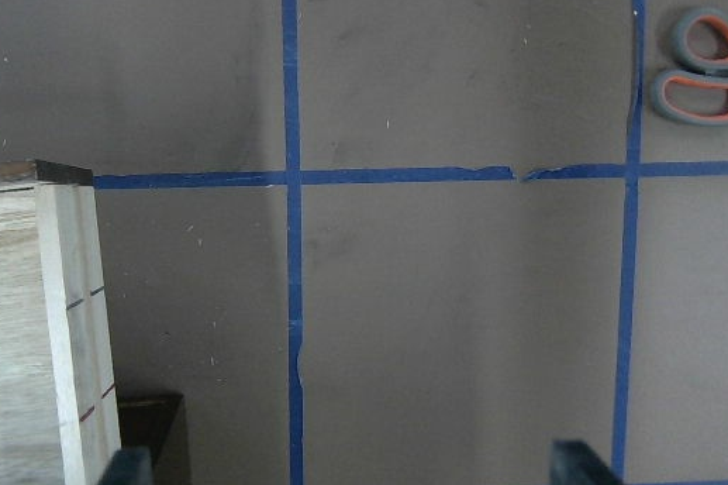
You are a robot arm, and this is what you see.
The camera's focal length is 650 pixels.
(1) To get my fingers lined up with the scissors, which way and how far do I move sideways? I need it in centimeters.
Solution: Right by 27.7 cm.
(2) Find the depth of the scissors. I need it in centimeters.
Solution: About 44.7 cm.
